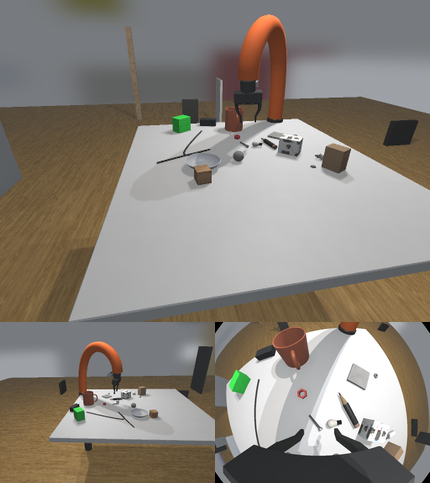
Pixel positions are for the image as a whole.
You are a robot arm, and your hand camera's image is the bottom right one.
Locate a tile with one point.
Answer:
(358, 376)

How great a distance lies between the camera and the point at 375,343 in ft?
0.88

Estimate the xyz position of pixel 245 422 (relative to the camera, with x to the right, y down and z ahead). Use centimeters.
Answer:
(-32.0, 8.3, 21.3)

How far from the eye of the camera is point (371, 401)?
0.24 metres

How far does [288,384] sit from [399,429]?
518 millimetres

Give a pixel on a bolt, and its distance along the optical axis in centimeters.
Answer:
(315, 423), 22.0 centimeters

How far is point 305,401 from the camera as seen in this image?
232 mm

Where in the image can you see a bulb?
(333, 423)

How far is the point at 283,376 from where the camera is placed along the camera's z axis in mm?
234

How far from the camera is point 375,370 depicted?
253mm

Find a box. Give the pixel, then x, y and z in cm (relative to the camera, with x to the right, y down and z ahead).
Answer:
[373, 430], at (13.7, 7.6, 17.3)

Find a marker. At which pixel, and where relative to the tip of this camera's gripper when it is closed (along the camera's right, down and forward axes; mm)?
(349,411), offset (84, -22, 90)

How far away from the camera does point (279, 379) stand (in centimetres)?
23.3

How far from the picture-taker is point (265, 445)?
0.698ft

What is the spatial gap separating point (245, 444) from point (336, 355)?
1.793 feet

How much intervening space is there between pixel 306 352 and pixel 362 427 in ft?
0.94

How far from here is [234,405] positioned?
21.3cm

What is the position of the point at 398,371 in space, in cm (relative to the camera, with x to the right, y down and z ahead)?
(165.2, -67.8, 107.4)

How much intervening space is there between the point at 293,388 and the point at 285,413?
80 millimetres

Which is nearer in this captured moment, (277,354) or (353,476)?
(353,476)

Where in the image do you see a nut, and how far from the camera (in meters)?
(299, 392), 0.223 meters

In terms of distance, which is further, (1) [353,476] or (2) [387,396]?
(2) [387,396]

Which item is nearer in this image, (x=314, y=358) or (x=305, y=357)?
(x=305, y=357)
